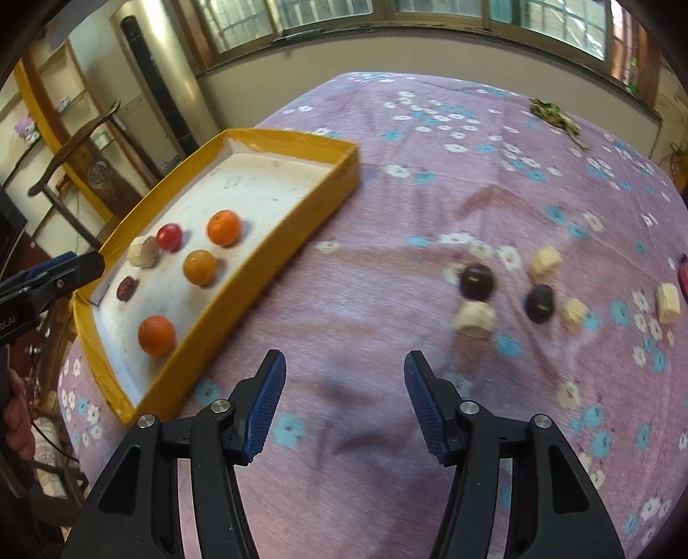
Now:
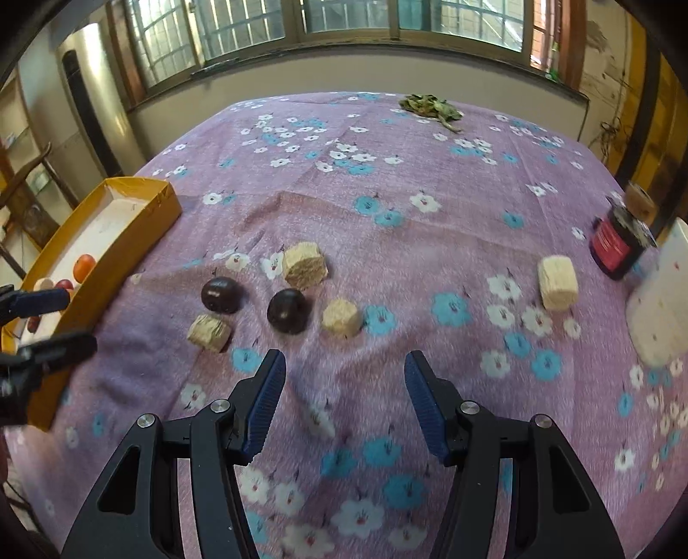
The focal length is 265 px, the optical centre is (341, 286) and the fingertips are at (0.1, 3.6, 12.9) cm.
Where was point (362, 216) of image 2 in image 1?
[557, 224]
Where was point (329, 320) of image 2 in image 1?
[573, 315]
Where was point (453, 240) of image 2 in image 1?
[613, 258]
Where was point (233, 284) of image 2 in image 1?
[490, 273]
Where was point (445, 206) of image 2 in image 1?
[605, 227]
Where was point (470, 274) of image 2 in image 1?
[625, 288]
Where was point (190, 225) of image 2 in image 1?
[381, 196]
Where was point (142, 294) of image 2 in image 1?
[343, 267]
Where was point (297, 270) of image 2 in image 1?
[547, 270]
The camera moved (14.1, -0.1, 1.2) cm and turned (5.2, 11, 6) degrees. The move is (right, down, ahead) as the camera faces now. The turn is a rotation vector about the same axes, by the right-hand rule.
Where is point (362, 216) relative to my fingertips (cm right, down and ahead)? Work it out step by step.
Match in image 1: (557, 224)
Lens distortion: too large to triangulate
Depth by eye ≈ 21.1 cm
Right of the camera ≈ 1.7 cm
Down from the camera ≈ -5.8 cm
Offset = (right, down, depth) - fingertips = (1.7, -5.8, 21.1) - (0.1, 3.6, 12.9) = (1.6, -9.4, 8.2) cm
Would closing now pinch that exact spot? no
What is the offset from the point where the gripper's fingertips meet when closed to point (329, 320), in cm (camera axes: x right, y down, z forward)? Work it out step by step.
Match in image 1: (573, 315)
Lens distortion: too large to triangulate
Depth by eye ≈ 14.6 cm
Right of the camera = (x - centre x) × depth / focal length = (329 - 341) × 14.6 / 265 = -0.7 cm
Down from the camera = (y - centre y) × depth / focal length = (320 - 286) × 14.6 / 265 = 1.9 cm
Offset = (right, down, depth) - fingertips = (-0.7, 1.9, 14.6) - (0.1, 3.6, 12.9) = (-0.8, -1.7, 1.7) cm
Would closing now pinch that exact spot? no
